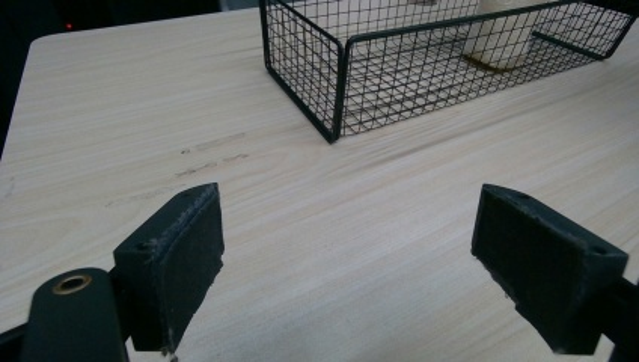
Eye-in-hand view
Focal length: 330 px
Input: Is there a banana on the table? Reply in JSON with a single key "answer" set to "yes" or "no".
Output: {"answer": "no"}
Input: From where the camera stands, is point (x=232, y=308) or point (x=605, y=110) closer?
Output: point (x=232, y=308)
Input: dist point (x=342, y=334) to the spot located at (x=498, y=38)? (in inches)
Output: around 12.9 inches
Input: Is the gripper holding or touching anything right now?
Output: No, the gripper's jaws are open with nothing between them.
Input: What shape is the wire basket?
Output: The wire basket is a long rectangle.
